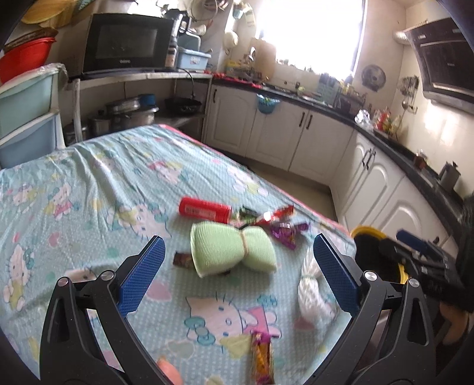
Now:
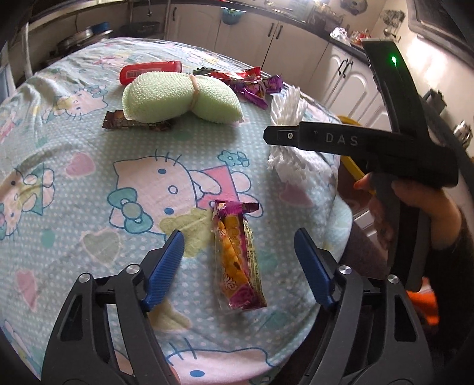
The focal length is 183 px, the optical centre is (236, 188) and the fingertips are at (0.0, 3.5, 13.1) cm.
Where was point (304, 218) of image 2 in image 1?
[307, 337]
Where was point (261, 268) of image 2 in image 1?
[275, 365]
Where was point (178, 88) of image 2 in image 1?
[233, 249]
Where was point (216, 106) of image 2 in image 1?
[259, 263]
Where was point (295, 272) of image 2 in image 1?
[295, 368]
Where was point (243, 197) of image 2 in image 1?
[271, 328]
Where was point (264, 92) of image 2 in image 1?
[294, 234]
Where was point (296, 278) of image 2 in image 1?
[295, 371]
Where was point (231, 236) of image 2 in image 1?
[262, 352]
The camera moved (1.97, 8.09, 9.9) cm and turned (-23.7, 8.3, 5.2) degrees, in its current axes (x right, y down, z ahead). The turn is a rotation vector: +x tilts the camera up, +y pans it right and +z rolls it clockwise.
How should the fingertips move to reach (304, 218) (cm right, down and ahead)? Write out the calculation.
Same point in image 1: (307, 337)
Lens distortion: too large to triangulate
Estimated depth ≈ 15.3 cm
Right of the camera ≈ 6.0 cm
Down from the camera ≈ 2.6 cm
From the fingertips = (right, down, depth) - fingertips = (6.0, 2.6, 15.3) - (0.0, 3.5, 13.1) = (6.0, -0.9, 2.2) cm
Between the fingers? no
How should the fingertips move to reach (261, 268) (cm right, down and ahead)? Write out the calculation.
Same point in image 1: (275, 365)
Lens distortion: too large to triangulate
Estimated depth ≈ 12.0 cm
Right of the camera ≈ 1.8 cm
Down from the camera ≈ 5.6 cm
From the fingertips = (right, down, depth) - fingertips = (1.8, 5.6, 12.0) - (0.0, 3.5, 13.1) = (1.8, 2.1, -1.1) cm
Between the fingers? maybe
